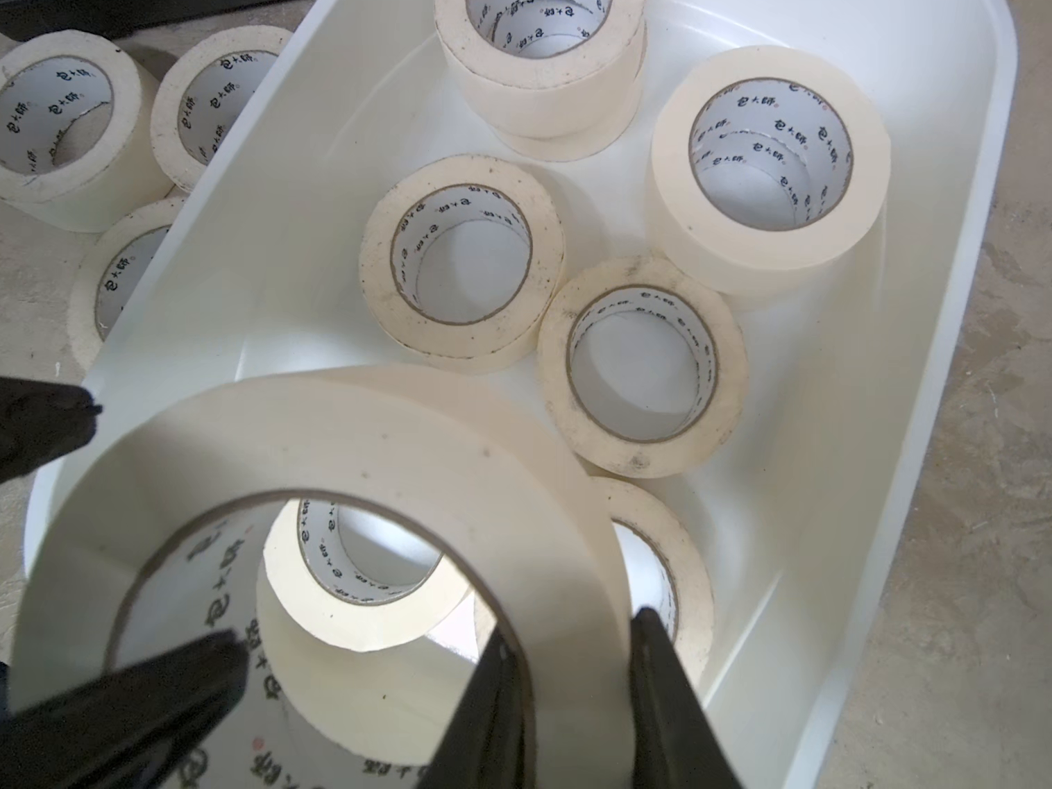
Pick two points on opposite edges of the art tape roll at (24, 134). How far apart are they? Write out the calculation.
Real size ≈ 12.2 cm
Edge pixels: (45, 35), (74, 230)
Size in pixels = √((74 − 45)² + (230 − 35)²) = 197 px
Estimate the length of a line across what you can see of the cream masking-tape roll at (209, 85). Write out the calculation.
Real size ≈ 10.0 cm
Edge pixels: (159, 163), (247, 26)
Size in pixels = √((247 − 159)² + (163 − 26)²) = 163 px
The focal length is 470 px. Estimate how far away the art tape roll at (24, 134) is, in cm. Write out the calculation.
Distance from the camera = focal length × real size / size in pixels = 470 × 12.2 / 197 = 29.1 cm
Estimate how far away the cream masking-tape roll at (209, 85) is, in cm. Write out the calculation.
Distance from the camera = focal length × real size / size in pixels = 470 × 10.0 / 163 = 28.8 cm
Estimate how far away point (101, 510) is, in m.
0.081
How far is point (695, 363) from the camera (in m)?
0.283
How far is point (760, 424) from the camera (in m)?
0.275
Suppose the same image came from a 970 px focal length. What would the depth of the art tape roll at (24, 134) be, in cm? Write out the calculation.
Distance from the camera = focal length × real size / size in pixels = 970 × 12.2 / 197 = 60.1 cm
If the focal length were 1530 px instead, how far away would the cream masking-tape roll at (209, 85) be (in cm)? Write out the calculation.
Distance from the camera = focal length × real size / size in pixels = 1530 × 10.0 / 163 = 93.9 cm
